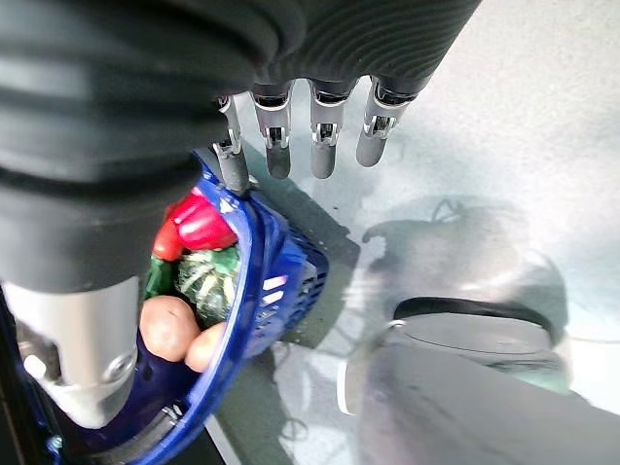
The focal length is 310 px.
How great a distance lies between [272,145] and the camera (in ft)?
0.56

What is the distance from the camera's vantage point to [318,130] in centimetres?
17.1

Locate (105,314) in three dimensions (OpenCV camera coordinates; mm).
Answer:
(-40, 16, 58)

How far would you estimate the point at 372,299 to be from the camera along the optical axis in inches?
22.33

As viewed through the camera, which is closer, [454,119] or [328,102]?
[328,102]

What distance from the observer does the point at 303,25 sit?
0.217ft

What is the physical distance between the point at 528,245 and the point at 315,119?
49.6cm

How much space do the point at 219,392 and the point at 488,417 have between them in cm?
20.5

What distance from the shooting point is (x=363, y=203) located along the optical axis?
583 mm

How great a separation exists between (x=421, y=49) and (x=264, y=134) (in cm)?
9.3

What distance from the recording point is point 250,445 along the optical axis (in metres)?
0.61

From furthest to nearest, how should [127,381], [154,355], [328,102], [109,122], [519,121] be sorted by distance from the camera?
[519,121] → [154,355] → [328,102] → [127,381] → [109,122]

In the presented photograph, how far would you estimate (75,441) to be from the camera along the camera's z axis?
28.7 cm

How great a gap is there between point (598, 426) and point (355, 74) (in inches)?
7.27

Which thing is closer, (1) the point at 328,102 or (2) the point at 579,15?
(1) the point at 328,102

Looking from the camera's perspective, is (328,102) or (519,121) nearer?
(328,102)

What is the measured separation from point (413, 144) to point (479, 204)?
0.15 meters

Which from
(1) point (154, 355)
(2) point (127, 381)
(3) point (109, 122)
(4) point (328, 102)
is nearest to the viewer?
(3) point (109, 122)

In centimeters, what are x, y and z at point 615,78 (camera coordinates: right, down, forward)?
(46.7, -23.6, 49.7)

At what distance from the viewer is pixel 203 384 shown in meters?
0.25

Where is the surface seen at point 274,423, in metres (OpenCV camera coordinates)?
(-0.071, 0.388, 0.607)

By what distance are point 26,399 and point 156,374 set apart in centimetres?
14.0

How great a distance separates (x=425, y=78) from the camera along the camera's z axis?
107 mm
